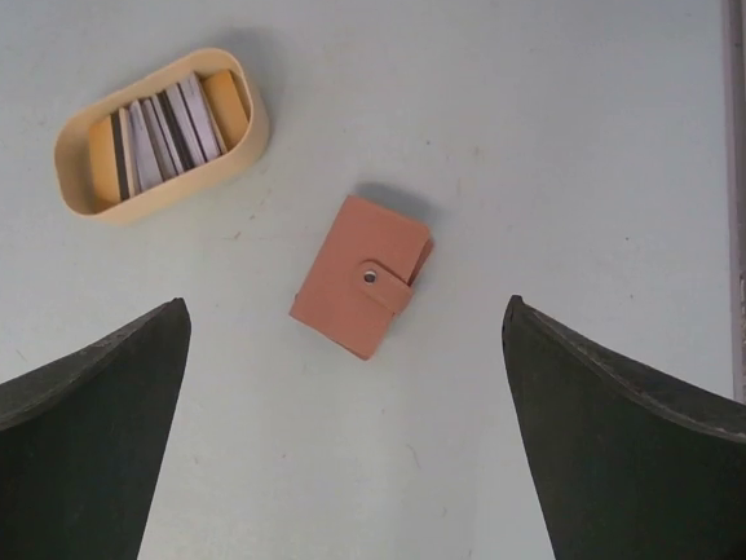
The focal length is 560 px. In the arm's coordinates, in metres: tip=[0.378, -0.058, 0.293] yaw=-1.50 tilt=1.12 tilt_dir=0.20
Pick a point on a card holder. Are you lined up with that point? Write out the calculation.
Card holder: at (354, 295)
Where the gripper would land, going straight down: (445, 348)
Offset right in the image ~ -0.062 m
Offset up in the image ~ 0.039 m
Image right, in the arm's axes = (cos(yaw), sin(yaw)) = (cos(-1.50), sin(-1.50)) = (0.071, -0.997)
Image up, in the arm's axes = (-sin(yaw), cos(yaw)) = (0.997, 0.071)
Move = offset right * image right + offset up * image up = -0.062 * (0.071, -0.997) + 0.039 * (0.997, 0.071) = (0.034, 0.065) m
New position = tip + move = (0.378, -0.058) + (0.034, 0.065) = (0.412, 0.007) m
Distance to move = sqrt(0.034**2 + 0.065**2) = 0.073 m
Lined up (within 0.02 m)? 0.073 >= 0.02, so no
